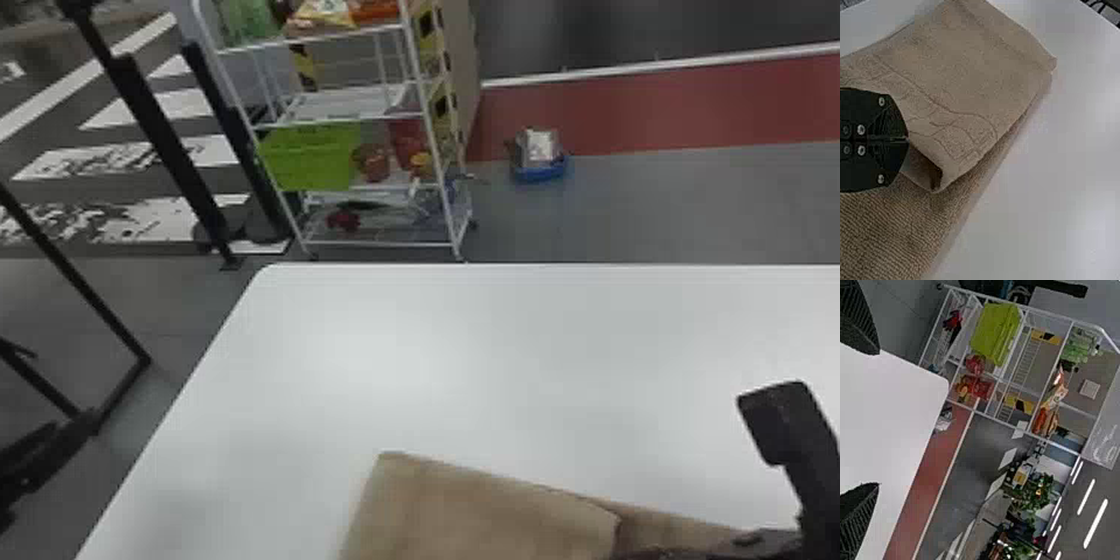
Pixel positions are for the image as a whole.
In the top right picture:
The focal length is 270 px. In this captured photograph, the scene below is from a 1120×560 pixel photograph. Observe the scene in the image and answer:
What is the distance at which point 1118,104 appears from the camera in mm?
427

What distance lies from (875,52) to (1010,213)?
0.691 feet

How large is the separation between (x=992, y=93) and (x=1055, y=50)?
0.211 m

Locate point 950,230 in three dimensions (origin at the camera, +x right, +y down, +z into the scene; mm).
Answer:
(-23, 72, 213)

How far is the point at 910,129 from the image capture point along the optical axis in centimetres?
22.2

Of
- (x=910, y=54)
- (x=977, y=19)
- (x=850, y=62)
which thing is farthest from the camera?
(x=977, y=19)

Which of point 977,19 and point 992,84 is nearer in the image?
point 992,84

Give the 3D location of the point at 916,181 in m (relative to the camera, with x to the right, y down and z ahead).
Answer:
(-0.051, 0.033, 0.217)

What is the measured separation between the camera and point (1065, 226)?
0.851 ft

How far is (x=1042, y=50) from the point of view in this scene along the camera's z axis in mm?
369

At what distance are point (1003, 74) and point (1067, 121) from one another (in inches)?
4.33

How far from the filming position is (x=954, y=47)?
1.041ft

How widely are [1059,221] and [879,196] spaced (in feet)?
0.554

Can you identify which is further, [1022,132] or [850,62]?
[1022,132]

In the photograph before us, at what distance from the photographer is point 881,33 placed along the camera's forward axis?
0.305m

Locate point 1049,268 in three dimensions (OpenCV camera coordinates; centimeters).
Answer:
(6.2, 11.3, 23.0)

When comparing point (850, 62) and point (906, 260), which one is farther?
point (850, 62)

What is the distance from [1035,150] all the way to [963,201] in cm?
11.0

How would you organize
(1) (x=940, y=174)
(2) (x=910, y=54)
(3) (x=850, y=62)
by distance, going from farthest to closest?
(2) (x=910, y=54), (3) (x=850, y=62), (1) (x=940, y=174)

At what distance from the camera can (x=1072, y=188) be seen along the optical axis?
290 millimetres

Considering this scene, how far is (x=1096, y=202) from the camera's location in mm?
292

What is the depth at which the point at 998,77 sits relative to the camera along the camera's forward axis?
1.026ft
